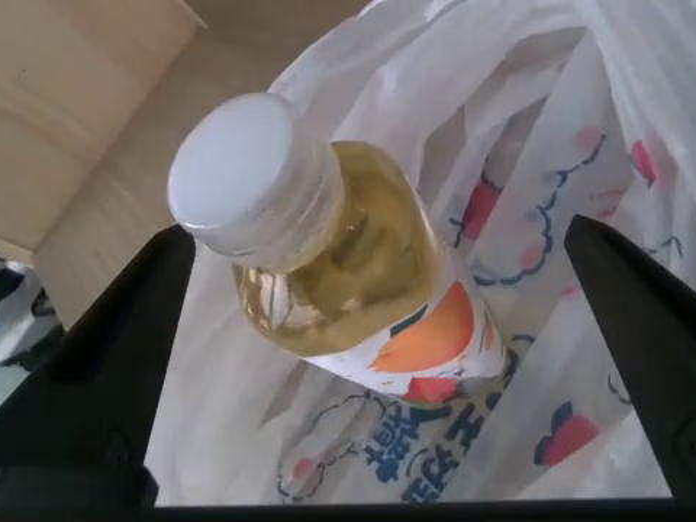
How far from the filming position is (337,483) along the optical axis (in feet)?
0.83

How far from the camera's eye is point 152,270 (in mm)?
99

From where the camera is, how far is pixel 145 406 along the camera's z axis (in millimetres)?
89

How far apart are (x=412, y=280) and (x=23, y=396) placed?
0.10m

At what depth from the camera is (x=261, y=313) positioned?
0.437ft

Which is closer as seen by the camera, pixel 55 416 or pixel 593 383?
pixel 55 416

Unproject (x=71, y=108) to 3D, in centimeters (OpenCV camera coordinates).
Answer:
(-29.9, -16.6, 50.1)

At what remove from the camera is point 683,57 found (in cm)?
18.0

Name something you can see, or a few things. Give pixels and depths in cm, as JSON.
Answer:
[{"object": "bag", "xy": [659, 160], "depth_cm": 21.1}, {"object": "bottle", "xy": [312, 247], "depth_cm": 12.0}]

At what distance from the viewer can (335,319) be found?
13.0 cm

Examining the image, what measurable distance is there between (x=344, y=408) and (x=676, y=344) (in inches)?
8.23

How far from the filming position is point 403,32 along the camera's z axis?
0.24 meters

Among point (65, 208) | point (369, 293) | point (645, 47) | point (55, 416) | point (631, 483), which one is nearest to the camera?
point (55, 416)

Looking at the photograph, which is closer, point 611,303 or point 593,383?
point 611,303

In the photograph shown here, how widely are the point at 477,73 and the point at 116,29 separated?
41.2 cm

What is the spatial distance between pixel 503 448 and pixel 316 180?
0.570 ft

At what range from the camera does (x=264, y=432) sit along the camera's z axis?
0.27m

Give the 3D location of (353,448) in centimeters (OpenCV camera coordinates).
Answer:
(0.3, 10.2, 25.7)
